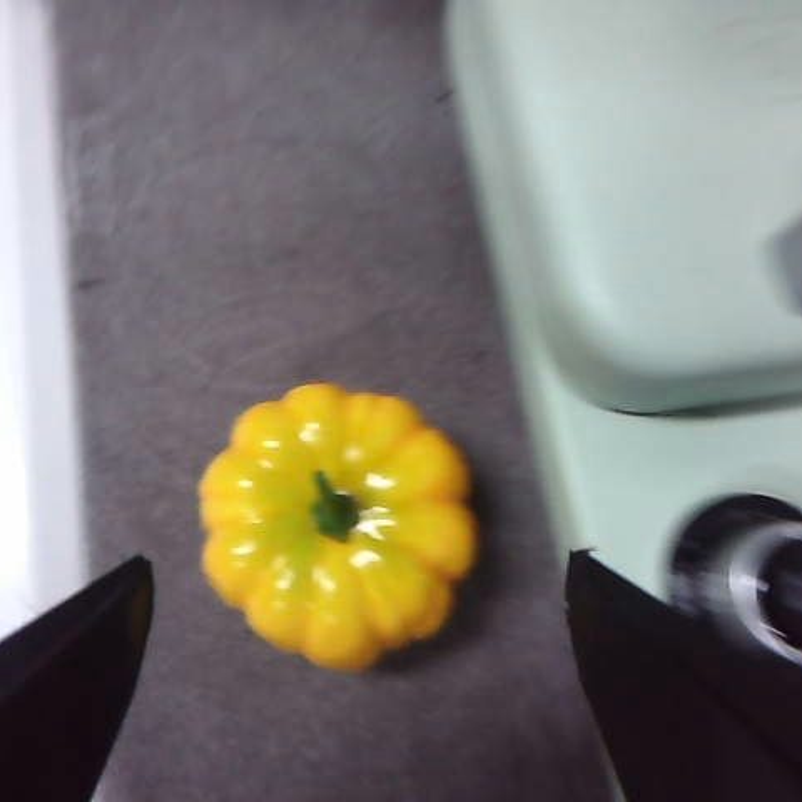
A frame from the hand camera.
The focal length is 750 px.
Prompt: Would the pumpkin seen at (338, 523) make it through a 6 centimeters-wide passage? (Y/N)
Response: N

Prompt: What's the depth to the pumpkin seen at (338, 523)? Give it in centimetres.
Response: 20.0

